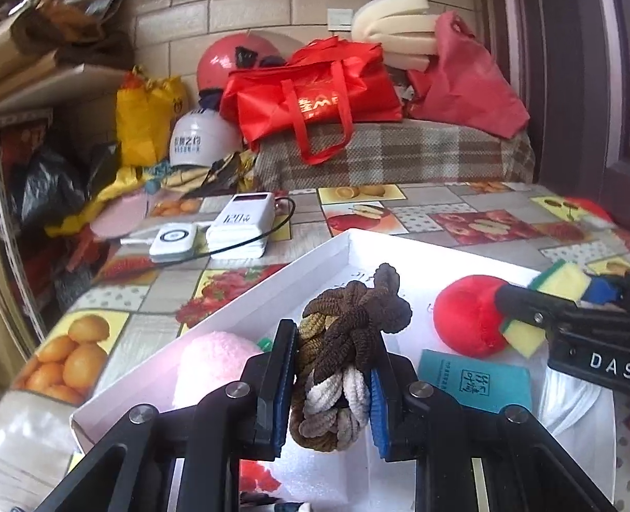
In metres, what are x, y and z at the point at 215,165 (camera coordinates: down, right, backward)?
(-0.228, -0.252, -0.756)

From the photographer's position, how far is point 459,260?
0.851 feet

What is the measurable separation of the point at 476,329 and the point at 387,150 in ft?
1.97

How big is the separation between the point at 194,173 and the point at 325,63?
412mm

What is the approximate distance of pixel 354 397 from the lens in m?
0.09

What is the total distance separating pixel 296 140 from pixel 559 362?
0.67m

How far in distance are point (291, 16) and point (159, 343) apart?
1019 millimetres

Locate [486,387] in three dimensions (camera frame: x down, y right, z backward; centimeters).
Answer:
(7.2, 9.3, -14.6)

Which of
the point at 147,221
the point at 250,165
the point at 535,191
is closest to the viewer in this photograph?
the point at 147,221

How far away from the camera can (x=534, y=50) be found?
0.59m

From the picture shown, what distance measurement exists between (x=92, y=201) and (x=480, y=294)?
894 millimetres

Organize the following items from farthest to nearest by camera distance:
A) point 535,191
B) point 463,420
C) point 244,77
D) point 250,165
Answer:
point 250,165, point 244,77, point 535,191, point 463,420

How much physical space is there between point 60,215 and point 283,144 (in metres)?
0.65

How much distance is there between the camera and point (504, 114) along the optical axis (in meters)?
0.62

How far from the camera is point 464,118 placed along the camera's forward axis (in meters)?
0.66

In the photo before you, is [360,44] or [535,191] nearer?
[535,191]

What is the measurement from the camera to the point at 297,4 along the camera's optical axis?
0.79 m

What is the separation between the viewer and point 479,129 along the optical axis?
2.164 feet

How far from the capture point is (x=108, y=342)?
0.23m

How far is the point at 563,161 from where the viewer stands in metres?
0.69

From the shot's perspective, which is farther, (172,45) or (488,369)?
(172,45)

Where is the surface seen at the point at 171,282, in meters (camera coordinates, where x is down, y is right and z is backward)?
(0.029, -0.154, -0.319)
